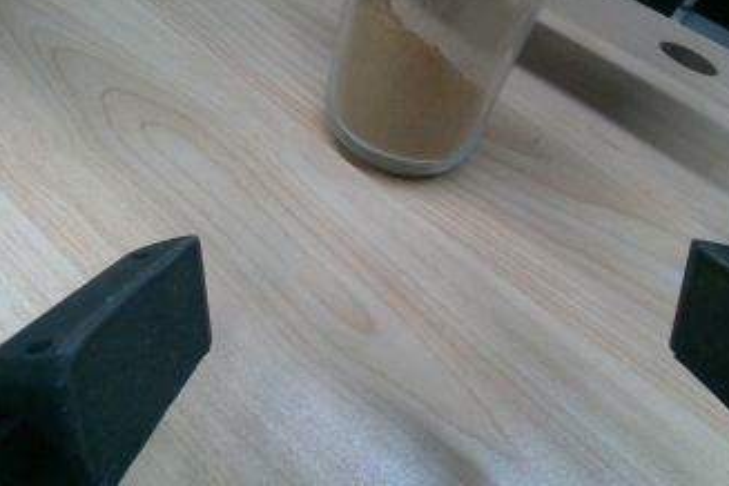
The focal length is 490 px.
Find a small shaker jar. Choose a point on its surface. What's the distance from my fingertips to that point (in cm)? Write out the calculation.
Where the fingertips would meet: pixel (434, 246), depth ≈ 11.2 cm
Small shaker jar: pixel (440, 5), depth ≈ 10.3 cm
Forward = object depth - fingertip depth = 10.3 - 11.2 = -0.9 cm
Right of the fingertips ≈ 0.1 cm
Down from the fingertips ≈ -5.2 cm
Distance = √(forward² + right² + down²) = √((-0.9)² + 0.1² + (-5.2)²) = 5.3 cm
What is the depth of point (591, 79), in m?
0.23
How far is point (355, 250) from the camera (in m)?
0.12
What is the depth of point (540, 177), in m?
0.16
